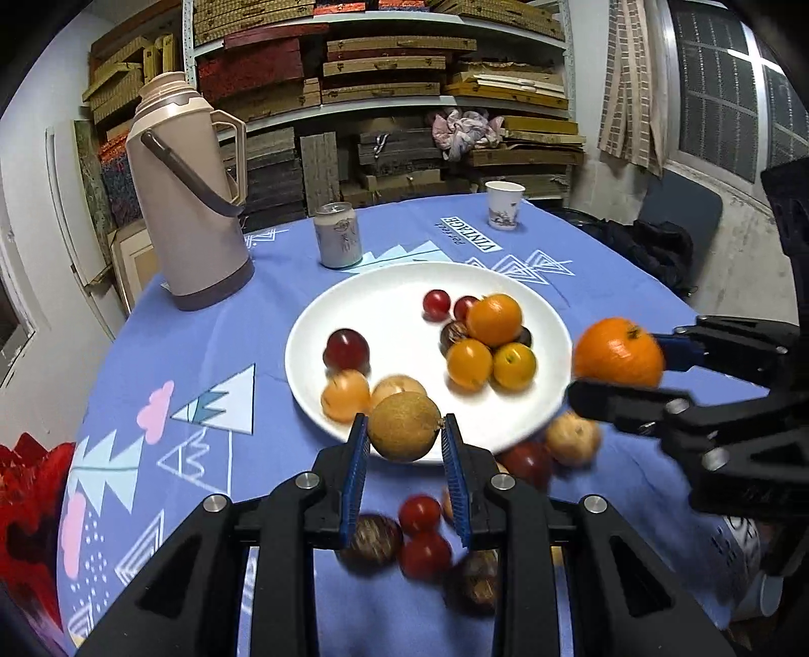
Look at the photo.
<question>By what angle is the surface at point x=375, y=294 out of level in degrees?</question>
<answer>about 35 degrees</answer>
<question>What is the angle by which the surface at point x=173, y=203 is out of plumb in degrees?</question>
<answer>about 0 degrees</answer>
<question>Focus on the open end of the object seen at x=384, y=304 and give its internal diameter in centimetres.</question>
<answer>about 25.0 centimeters</answer>
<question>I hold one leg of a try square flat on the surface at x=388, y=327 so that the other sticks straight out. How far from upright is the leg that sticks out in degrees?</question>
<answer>about 3 degrees</answer>
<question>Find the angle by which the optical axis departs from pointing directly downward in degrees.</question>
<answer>about 51 degrees</answer>
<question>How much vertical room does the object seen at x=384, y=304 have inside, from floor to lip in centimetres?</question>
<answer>about 3.2 centimeters</answer>
